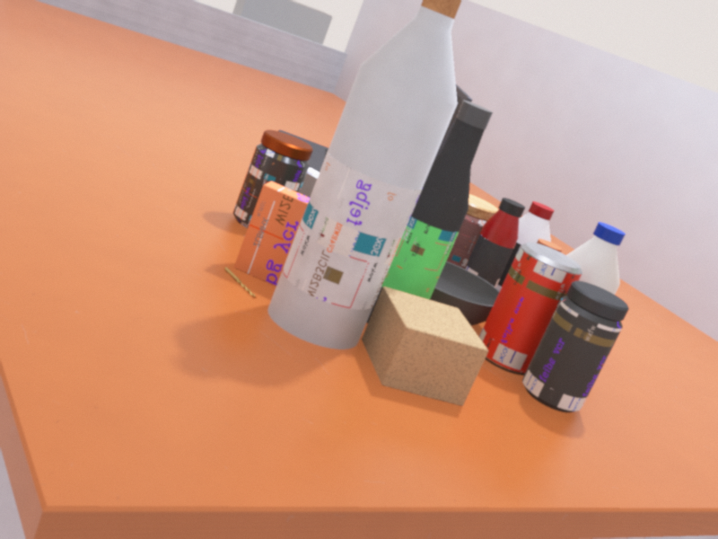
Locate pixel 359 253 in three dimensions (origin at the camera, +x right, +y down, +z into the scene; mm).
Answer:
(0, -13, 775)

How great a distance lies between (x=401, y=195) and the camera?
76.7 centimetres

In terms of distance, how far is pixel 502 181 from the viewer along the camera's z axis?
1863 mm

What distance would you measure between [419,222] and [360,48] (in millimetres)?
1604

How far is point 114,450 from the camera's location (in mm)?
536

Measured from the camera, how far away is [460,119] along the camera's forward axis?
33.46 inches

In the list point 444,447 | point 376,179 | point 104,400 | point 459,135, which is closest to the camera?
point 104,400

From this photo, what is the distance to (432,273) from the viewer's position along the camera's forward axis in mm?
880

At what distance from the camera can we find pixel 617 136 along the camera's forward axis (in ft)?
5.370

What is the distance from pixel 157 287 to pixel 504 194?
117.7 cm

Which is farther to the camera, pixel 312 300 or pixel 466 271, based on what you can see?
pixel 466 271

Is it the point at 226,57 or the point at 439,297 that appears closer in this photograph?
the point at 439,297

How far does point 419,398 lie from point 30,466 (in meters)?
0.362

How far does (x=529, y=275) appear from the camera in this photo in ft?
2.933

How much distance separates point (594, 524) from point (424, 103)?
357 mm

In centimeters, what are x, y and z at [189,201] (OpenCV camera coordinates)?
(-19.4, -7.8, 105.1)

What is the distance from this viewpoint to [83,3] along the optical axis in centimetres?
205.6

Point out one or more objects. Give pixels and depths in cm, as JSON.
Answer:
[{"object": "jar", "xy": [274, 165], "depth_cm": 101.0}]
